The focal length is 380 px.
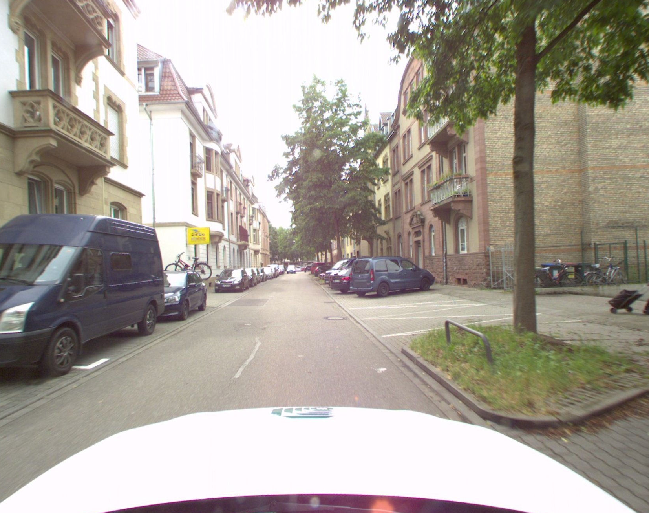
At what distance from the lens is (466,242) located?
20.1 m

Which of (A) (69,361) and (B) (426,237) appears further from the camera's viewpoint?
(B) (426,237)

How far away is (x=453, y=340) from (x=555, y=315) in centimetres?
464

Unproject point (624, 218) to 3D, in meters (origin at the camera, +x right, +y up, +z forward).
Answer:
(12.90, 1.59, 17.62)

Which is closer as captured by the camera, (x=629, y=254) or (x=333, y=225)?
(x=629, y=254)

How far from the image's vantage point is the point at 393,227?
109ft

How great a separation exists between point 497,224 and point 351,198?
42.3 ft

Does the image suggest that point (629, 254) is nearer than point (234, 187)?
Yes

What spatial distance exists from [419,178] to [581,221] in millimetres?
10122

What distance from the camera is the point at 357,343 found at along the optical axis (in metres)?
7.64

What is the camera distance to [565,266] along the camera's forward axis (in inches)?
674

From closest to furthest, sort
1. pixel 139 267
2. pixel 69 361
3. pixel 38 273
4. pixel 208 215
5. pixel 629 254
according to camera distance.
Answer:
pixel 69 361, pixel 38 273, pixel 139 267, pixel 629 254, pixel 208 215

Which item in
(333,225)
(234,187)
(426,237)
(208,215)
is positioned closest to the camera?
(426,237)

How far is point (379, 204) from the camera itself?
38.9 metres

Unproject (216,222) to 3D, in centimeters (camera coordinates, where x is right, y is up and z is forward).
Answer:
(-838, 257, 2861)

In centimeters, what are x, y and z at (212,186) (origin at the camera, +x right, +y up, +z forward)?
(-858, 520, 2836)

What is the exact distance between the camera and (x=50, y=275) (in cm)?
656

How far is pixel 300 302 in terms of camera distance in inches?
669

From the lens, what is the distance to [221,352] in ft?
22.3

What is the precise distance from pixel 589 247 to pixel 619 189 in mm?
2738

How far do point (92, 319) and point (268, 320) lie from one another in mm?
5508

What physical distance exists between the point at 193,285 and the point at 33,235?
19.8 feet

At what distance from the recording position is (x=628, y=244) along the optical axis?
15734mm
